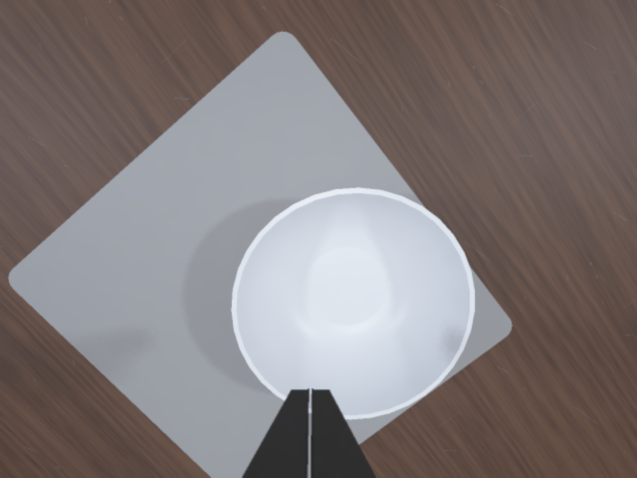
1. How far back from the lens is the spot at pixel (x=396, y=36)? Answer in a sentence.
The z-distance from the camera to the spot at pixel (x=396, y=36) is 0.247m.
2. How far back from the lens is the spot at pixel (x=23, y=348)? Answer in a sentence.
The z-distance from the camera to the spot at pixel (x=23, y=348) is 0.280m.
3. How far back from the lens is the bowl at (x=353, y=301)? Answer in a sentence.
The z-distance from the camera to the bowl at (x=353, y=301) is 0.276m.
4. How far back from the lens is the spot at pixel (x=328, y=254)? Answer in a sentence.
The z-distance from the camera to the spot at pixel (x=328, y=254) is 0.269m.
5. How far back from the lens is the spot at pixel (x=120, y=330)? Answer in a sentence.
The z-distance from the camera to the spot at pixel (x=120, y=330) is 0.279m.
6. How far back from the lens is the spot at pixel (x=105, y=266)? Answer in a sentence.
The z-distance from the camera to the spot at pixel (x=105, y=266) is 0.270m.
